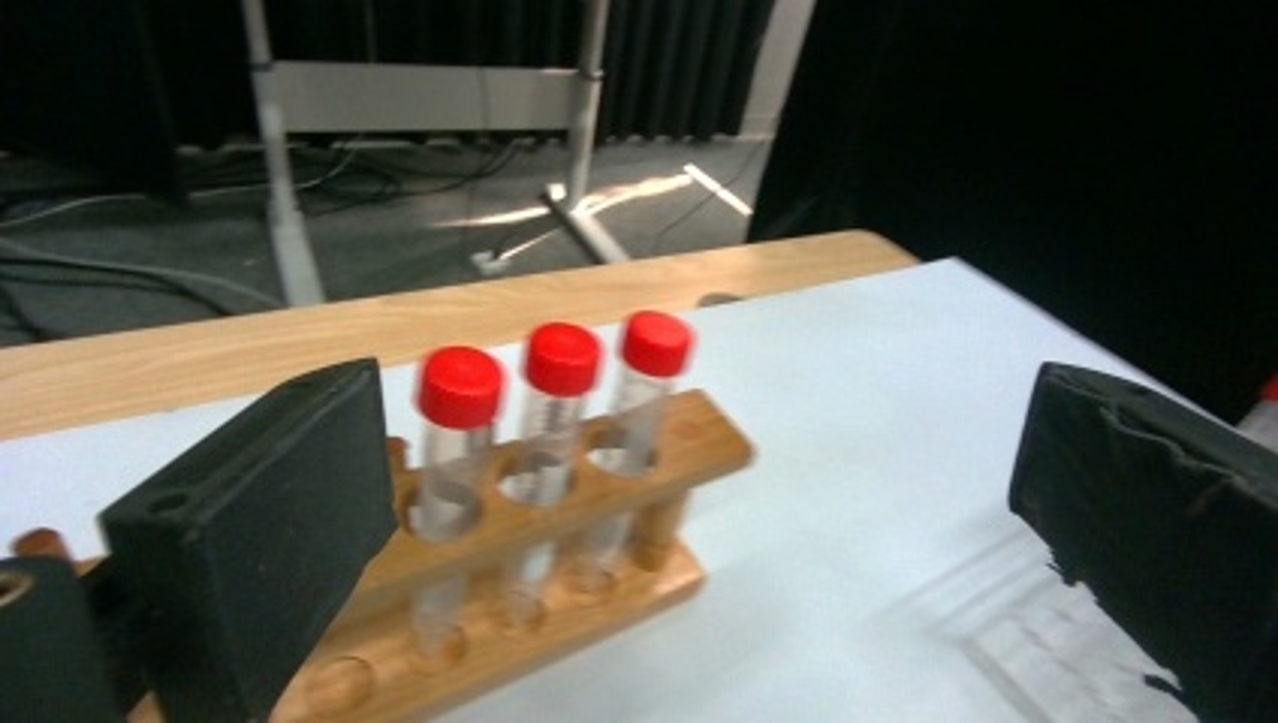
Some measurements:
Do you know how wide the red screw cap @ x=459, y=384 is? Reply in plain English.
1.9 cm, roughly.
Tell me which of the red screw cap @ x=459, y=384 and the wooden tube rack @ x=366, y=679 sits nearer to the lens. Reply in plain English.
The red screw cap is nearer the lens.
